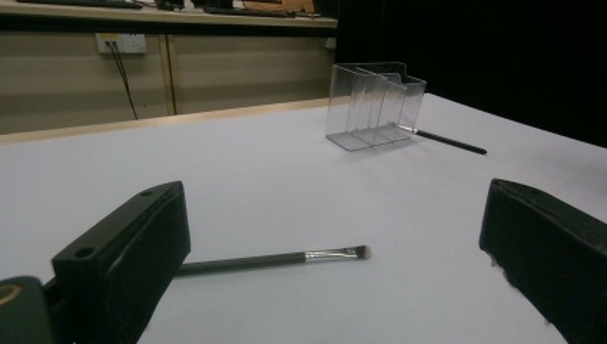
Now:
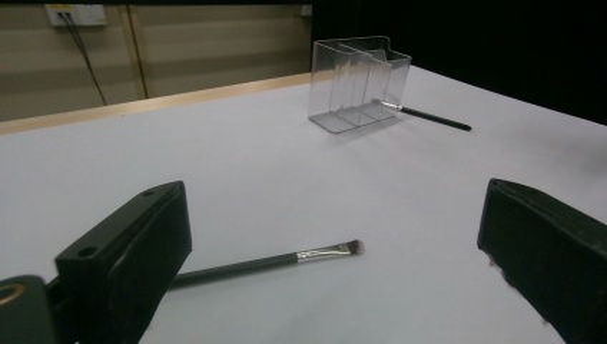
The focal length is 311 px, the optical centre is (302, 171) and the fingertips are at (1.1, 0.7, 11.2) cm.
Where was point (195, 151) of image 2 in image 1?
[212, 160]
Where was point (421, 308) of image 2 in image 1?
[423, 311]
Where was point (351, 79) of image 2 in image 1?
[367, 101]
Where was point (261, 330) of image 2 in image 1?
[264, 320]
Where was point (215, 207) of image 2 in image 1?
[227, 208]
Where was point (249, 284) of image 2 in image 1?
[256, 277]
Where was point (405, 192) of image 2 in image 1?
[415, 206]
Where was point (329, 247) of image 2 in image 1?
[337, 249]
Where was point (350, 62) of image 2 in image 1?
[366, 84]
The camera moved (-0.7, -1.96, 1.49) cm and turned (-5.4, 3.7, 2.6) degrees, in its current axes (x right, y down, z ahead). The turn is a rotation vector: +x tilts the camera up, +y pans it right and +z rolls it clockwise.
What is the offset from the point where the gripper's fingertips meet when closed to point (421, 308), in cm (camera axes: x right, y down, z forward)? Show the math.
Match in image 1: (423, 311)
Lens distortion: small
Without the rotation = (423, 311) rotated by (5.4, -3.7, -2.6) degrees = (402, 270)
Parallax in y = 270 - 308 = -38 px
Pixels from centre = 270 - 171 = 99 px
Depth = (focal length * move down - pixels from centre * move ahead) / parallax = (311 * (-1.96) - 99 * 1.49) / (-38) = (-609.56 - 147.51) / (-38) = -757.07 / (-38) = 19.9 cm
Right of the camera: about 7.7 cm
Down from the camera: about 8.9 cm
From the fingertips = (right, down, depth) - fingertips = (7.7, 8.9, 19.9) - (1.1, 0.7, 11.2) = (6.6, 8.2, 8.7) cm
Between the fingers? no
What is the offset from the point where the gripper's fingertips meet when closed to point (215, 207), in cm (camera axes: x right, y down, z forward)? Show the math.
Match in image 1: (227, 208)
Lens distortion: small
Without the rotation = (227, 208) rotated by (5.4, -3.7, -2.6) degrees = (207, 183)
Parallax in y = 183 - 207 = -24 px
Pixels from centre = 183 - 171 = 12 px
Depth = (focal length * move down - pixels from centre * move ahead) / parallax = (311 * (-1.96) - 12 * 1.49) / (-24) = (-609.56 - 17.88) / (-24) = -627.44 / (-24) = 26.1 cm
Right of the camera = (x - centre x) * depth / focal length = (215 - 302) * 26.1 / 311 = -7.3 cm
Down from the camera = (y - centre y) * depth / focal length = (207 - 171) * 26.1 / 311 = 3.0 cm
From the fingertips = (right, down, depth) - fingertips = (-7.3, 3.0, 26.1) - (1.1, 0.7, 11.2) = (-8.4, 2.3, 14.9) cm
Between the fingers? no
